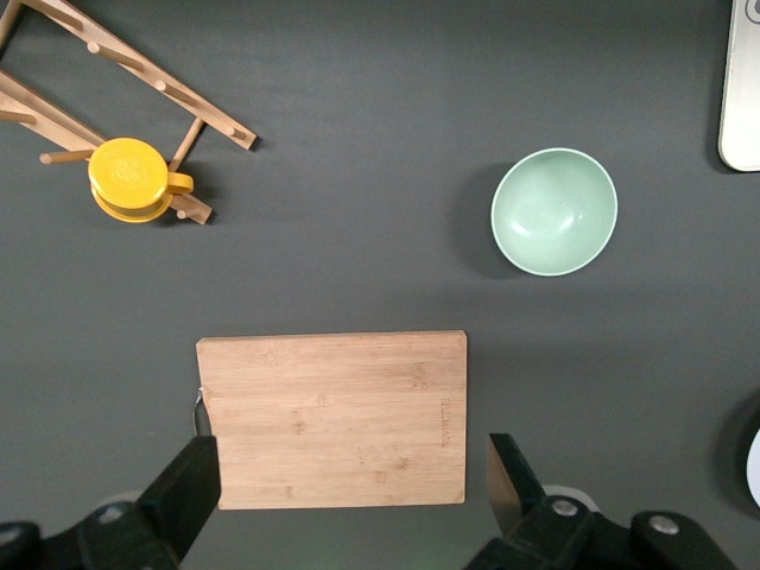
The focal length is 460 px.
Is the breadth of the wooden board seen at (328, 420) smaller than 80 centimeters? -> yes
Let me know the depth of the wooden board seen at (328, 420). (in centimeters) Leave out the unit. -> 58.5
